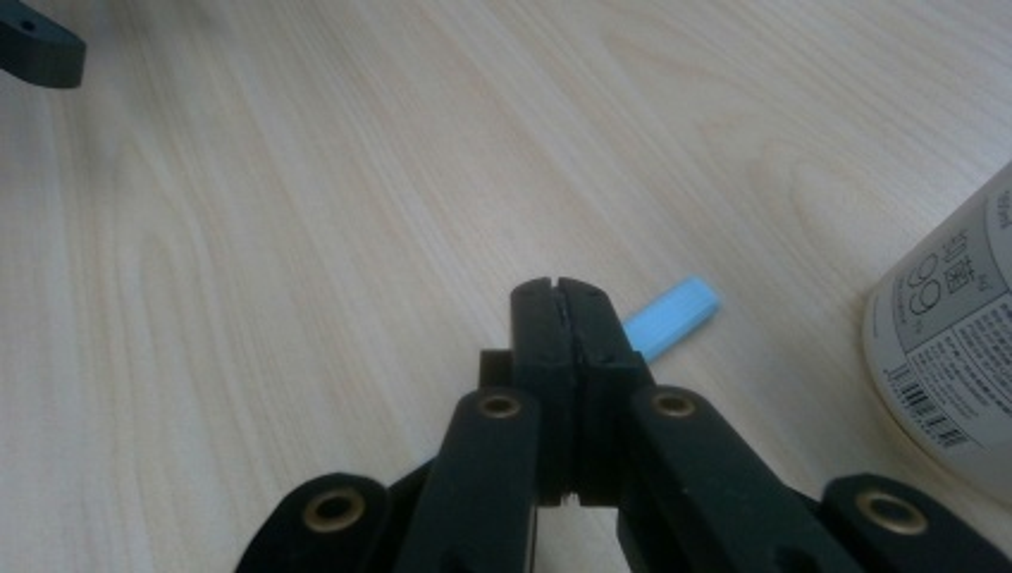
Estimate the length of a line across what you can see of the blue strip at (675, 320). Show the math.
Physical size ≈ 1.2 cm
Edges: (658, 298), (685, 334)
Apparent size = √((685 − 658)² + (334 − 298)²) = 45 px
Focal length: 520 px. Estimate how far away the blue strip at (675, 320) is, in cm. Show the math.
Depth = focal length × physical size ÷ apparent size = 520 × 1.2 ÷ 45 = 13.9 cm
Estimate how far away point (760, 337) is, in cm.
14.0
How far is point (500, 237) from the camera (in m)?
0.158
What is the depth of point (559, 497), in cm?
7.7
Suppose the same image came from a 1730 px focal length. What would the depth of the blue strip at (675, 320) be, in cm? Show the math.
Depth = focal length × physical size ÷ apparent size = 1730 × 1.2 ÷ 45 = 46.1 cm
